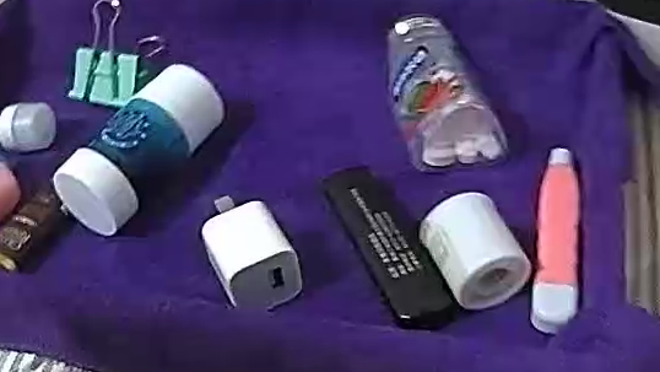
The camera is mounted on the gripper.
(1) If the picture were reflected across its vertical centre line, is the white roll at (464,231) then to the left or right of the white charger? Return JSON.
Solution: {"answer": "left"}
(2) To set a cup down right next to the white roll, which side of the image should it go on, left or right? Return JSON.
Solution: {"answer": "right"}
